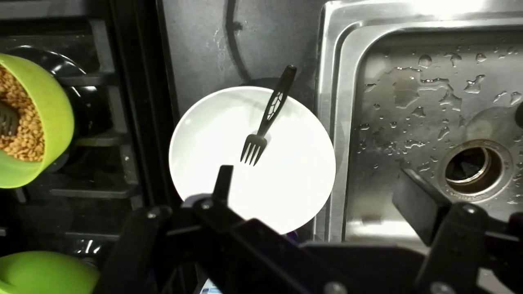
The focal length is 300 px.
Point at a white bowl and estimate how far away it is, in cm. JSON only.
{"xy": [298, 163], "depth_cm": 35.0}
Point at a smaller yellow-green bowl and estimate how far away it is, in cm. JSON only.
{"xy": [57, 114], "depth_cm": 25.2}
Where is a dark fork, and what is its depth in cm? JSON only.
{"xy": [270, 112], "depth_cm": 30.2}
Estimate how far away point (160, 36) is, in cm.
35.0
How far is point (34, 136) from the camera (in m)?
0.283
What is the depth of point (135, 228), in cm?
9.8
